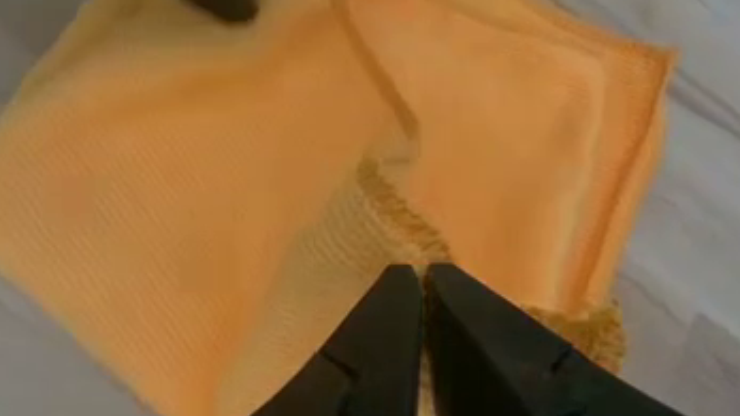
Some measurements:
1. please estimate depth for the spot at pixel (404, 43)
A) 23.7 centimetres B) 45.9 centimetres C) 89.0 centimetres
A)
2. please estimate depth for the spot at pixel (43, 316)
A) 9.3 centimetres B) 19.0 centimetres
B)
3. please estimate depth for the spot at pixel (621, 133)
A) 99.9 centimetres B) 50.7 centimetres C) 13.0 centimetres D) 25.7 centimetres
D)
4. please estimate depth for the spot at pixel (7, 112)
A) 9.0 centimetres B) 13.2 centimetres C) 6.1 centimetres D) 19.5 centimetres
D)
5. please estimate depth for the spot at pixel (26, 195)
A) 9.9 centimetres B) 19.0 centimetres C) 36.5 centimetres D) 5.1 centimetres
B)
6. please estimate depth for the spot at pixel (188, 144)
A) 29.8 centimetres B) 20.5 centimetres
B)
